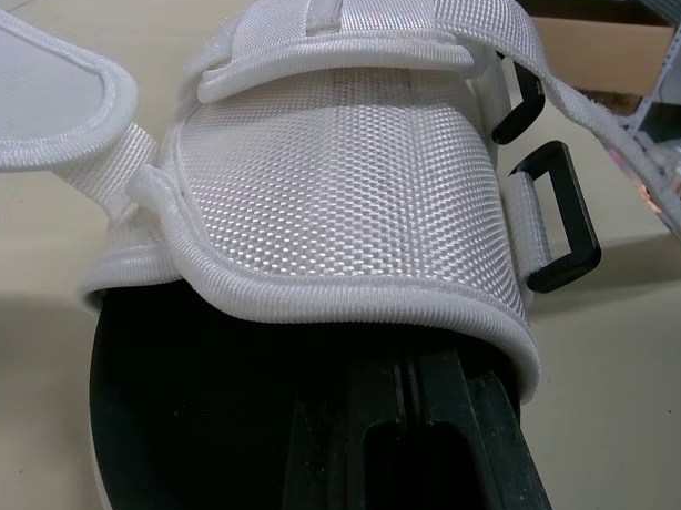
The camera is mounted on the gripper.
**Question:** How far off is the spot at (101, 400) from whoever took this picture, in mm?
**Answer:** about 96mm

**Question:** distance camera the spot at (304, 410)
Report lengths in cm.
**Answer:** about 6.1cm

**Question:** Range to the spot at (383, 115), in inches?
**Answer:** about 3.4in

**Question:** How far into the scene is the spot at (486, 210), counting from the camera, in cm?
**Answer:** about 8.2cm

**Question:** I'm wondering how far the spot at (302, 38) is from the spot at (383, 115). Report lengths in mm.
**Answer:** about 22mm

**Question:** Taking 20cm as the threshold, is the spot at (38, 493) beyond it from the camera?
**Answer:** no

